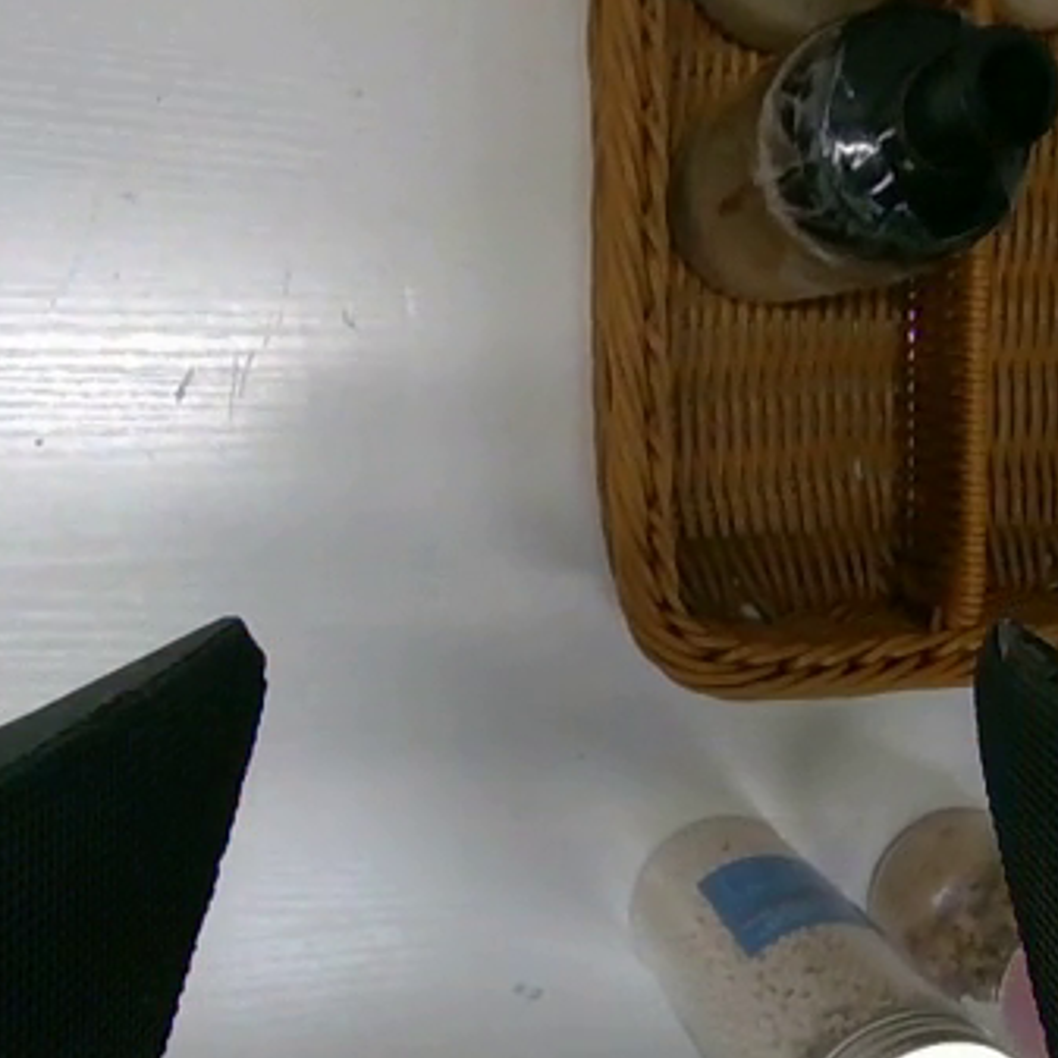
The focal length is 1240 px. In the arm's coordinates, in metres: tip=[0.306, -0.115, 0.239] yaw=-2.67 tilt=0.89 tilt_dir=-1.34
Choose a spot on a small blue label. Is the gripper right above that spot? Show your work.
Small blue label: at (767, 896)
Where the gripper would land: (419, 533)
Gap right in the image ~ 0.089 m
Gap up in the image ~ -0.097 m
Image right, in the arm's axes = (cos(yaw), sin(yaw)) = (cos(-2.67), sin(-2.67)) = (-0.891, -0.454)
Image up, in the arm's axes = (-sin(yaw), cos(yaw)) = (0.454, -0.891)
Move = gap right * image right + gap up * image up = 0.089 * (-0.891, -0.454) + (-0.097) * (0.454, -0.891) = (-0.123, 0.046) m
Goal = tip + move = (0.306, -0.115) + (-0.123, 0.046) = (0.183, -0.069) m
Length of the move = sqrt((-0.123)**2 + 0.046**2) = 0.131 m
Lined up (within 0.02 m)? 0.131 >= 0.02, so no
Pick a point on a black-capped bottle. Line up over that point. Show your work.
Black-capped bottle: at (871, 155)
Where the gripper would land: (419, 533)
Gap right in the image ~ 0.084 m
Gap up in the image ~ 0.088 m
Image right, in the arm's axes = (cos(yaw), sin(yaw)) = (cos(-2.67), sin(-2.67)) = (-0.891, -0.454)
Image up, in the arm's axes = (-sin(yaw), cos(yaw)) = (0.454, -0.891)
Move = gap right * image right + gap up * image up = 0.084 * (-0.891, -0.454) + 0.088 * (0.454, -0.891) = (-0.035, -0.117) m
Goal = tip + move = (0.306, -0.115) + (-0.035, -0.117) = (0.271, -0.232) m
Length of the move = sqrt((-0.035)**2 + (-0.117)**2) = 0.122 m
Lined up before moving (within 0.02 m)? 0.122 >= 0.02, so no
